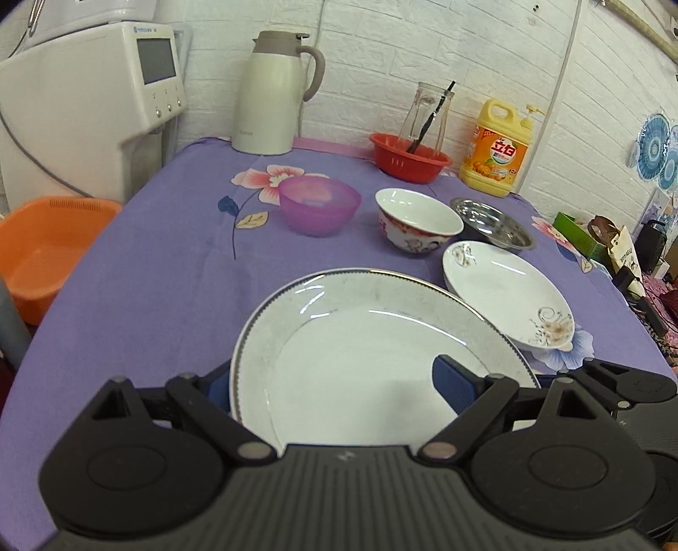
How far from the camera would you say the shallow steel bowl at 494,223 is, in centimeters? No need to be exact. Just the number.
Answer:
45
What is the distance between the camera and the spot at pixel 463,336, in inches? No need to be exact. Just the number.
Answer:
7
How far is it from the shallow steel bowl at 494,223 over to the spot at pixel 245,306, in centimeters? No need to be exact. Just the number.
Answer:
39
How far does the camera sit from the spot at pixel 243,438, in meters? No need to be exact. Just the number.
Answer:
0.06
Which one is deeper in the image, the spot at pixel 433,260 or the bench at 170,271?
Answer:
spot at pixel 433,260
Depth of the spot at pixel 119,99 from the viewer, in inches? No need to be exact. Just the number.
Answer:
14
